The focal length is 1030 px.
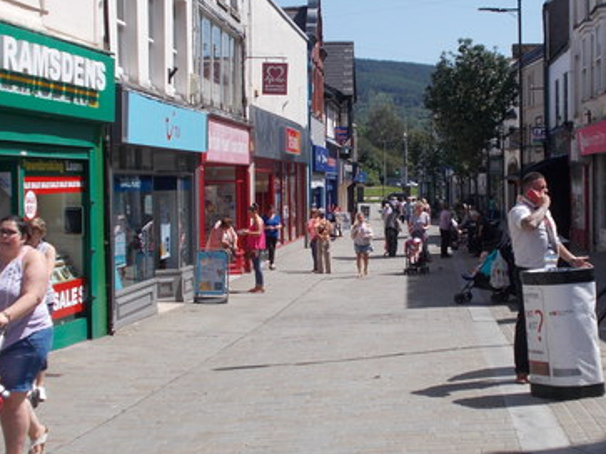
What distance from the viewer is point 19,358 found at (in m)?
6.57

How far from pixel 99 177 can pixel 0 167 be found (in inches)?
103

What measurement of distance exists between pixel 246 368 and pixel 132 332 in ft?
11.4

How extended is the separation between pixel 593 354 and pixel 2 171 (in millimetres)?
6683

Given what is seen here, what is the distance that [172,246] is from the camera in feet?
65.5

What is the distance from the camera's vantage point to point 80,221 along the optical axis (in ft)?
44.4

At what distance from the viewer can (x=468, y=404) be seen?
871 centimetres

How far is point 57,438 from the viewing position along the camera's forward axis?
8132mm

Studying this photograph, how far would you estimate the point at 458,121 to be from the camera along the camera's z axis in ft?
169

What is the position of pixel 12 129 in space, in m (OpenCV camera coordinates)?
(-3.15, -1.06, 11.32)

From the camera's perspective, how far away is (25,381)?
663 centimetres

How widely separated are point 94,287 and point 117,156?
10.1 ft

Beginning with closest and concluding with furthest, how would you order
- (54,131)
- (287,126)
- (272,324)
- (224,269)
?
(54,131) < (272,324) < (224,269) < (287,126)

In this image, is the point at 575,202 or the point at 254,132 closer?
the point at 254,132

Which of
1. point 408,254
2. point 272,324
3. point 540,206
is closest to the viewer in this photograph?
point 540,206

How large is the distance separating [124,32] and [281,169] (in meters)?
18.9

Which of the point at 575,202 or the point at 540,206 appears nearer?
the point at 540,206

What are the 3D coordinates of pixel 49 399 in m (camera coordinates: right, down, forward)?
(-2.34, 1.59, 9.64)

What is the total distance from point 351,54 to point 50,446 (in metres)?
59.7

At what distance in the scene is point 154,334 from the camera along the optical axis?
46.9ft

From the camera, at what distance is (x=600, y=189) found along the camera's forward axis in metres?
30.6

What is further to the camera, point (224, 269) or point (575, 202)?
point (575, 202)

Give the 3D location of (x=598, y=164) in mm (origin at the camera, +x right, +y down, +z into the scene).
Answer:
(9007, -1908, 30915)
